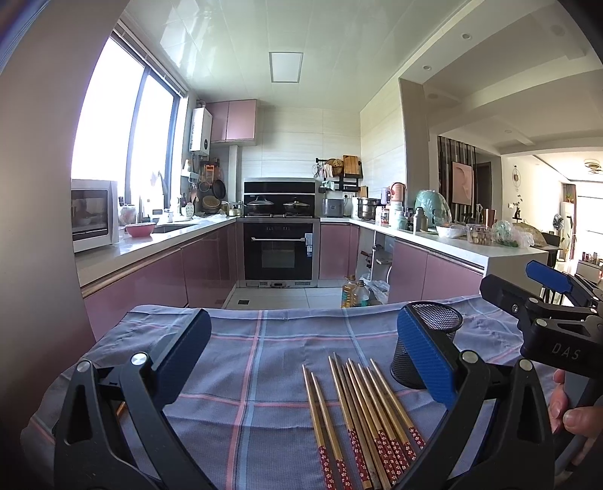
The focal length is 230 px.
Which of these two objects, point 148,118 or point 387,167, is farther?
point 387,167

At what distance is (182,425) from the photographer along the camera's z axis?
0.526 feet

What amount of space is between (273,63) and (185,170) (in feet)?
4.416

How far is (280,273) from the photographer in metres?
2.501

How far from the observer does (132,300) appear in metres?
0.595

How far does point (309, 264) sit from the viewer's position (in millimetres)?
2507

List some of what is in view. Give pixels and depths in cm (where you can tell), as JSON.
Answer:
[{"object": "mesh cup", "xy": [441, 316]}, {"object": "chopsticks", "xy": [362, 418], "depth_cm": 19.1}, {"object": "checked cloth", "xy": [241, 362], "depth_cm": 29.2}]

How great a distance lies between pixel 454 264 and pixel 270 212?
6.730 feet

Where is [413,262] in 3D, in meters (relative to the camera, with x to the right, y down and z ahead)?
(0.617, 0.100, 1.194)

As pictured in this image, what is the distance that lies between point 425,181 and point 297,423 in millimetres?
2054

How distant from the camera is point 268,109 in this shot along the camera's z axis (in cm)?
267.9

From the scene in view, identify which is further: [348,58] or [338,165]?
[338,165]

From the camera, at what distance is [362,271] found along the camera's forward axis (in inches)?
84.93

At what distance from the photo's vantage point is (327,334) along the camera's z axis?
1.245ft

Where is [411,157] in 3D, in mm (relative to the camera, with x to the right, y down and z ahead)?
(921, -742, 1735)

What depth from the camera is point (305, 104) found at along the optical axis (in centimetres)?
260.0

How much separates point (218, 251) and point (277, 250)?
2.518 ft

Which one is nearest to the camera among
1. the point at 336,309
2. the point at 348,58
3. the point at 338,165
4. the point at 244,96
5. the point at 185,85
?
the point at 336,309
